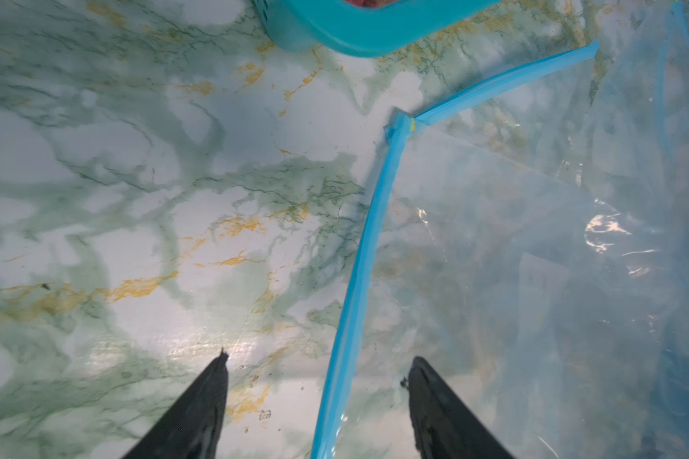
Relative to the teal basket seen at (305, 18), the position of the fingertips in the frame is lower.
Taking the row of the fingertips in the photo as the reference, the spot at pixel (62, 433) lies below it.
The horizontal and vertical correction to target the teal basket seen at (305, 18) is 3 millimeters left and 102 millimeters up.
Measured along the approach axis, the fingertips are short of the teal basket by 41 millimeters.
